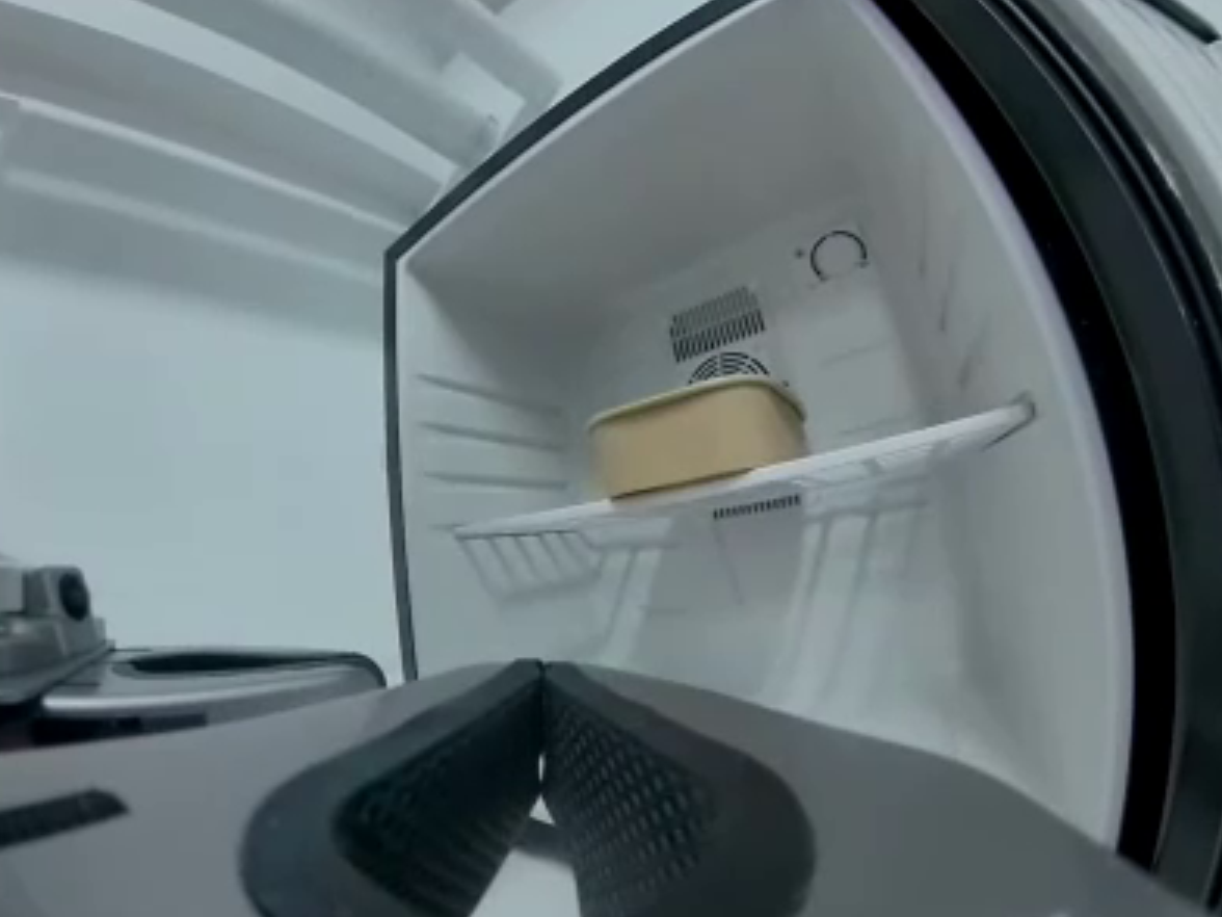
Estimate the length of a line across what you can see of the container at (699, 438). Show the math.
True span ≈ 4.9 cm
Edges: (686, 388), (707, 482)
Apparent span = √((707 − 686)² + (482 − 388)²) = 96 px
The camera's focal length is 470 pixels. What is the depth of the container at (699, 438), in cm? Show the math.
Depth = focal length × true span ÷ apparent span = 470 × 4.9 ÷ 96 = 24.0 cm
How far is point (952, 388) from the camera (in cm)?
27.2
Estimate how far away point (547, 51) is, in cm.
89.3
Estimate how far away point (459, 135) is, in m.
0.947
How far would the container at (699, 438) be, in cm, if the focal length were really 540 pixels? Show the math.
Depth = focal length × true span ÷ apparent span = 540 × 4.9 ÷ 96 = 27.6 cm
